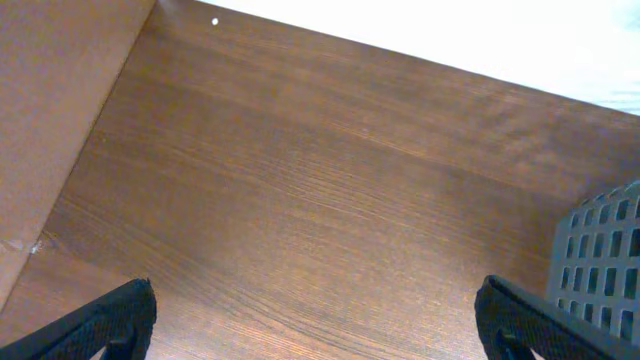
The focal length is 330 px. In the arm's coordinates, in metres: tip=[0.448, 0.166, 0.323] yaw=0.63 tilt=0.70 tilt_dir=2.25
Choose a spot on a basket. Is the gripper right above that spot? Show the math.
Basket: pixel (600, 251)
Where the gripper would land: (329, 269)
Gap right in the picture ≈ 0.266 m
Gap up in the picture ≈ 0.022 m
Picture right, in the arm's axes = (cos(yaw), sin(yaw)) = (cos(0.63), sin(0.63)) = (0.808, 0.589)
Picture up, in the arm's axes = (-sin(yaw), cos(yaw)) = (-0.589, 0.808)
Move = gap right × picture right + gap up × picture up = 0.266 × (0.808, 0.589) + 0.022 × (-0.589, 0.808) = (0.202, 0.174) m
Goal = tip + move = (0.448, 0.166) + (0.202, 0.174) = (0.650, 0.340) m
Length of the move = √(0.202² + 0.174²) = 0.267 m
Lined up (within 0.02 m)? 0.267 ≥ 0.02, so no
